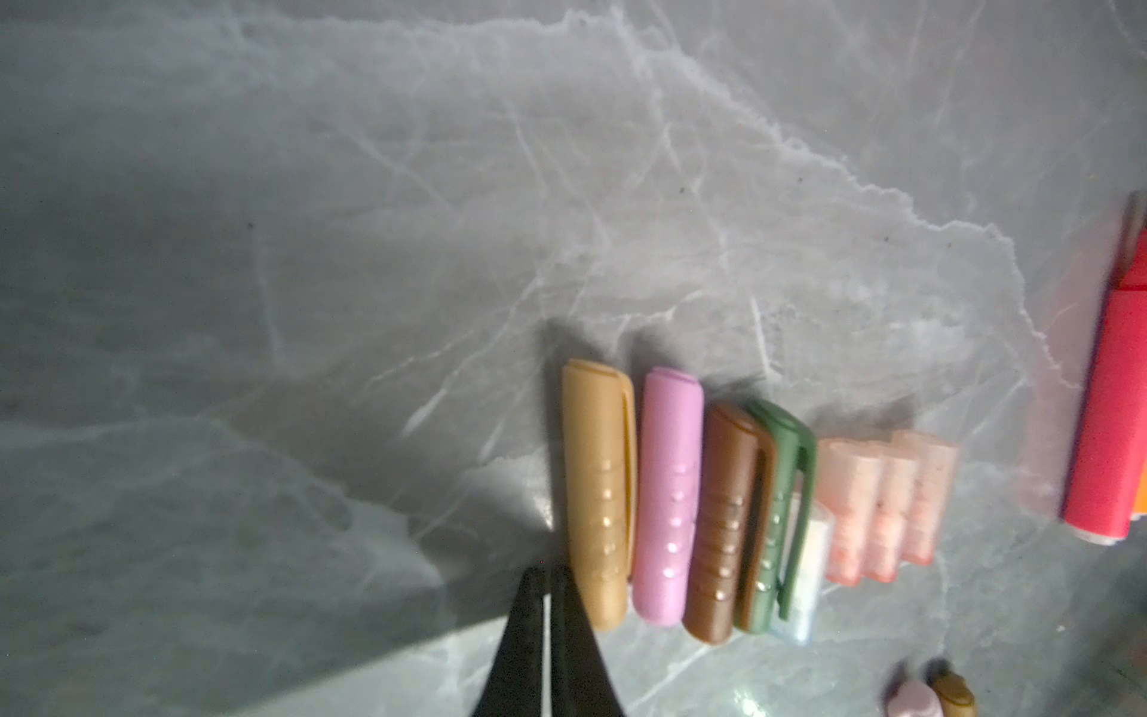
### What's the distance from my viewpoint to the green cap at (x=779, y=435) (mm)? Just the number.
92

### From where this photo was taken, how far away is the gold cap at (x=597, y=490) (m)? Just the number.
0.085

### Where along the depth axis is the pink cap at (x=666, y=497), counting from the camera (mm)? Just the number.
88

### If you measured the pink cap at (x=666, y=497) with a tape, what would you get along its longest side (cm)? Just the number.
5.7

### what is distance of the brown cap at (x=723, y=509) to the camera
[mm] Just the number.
93

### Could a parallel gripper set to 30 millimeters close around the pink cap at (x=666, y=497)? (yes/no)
yes

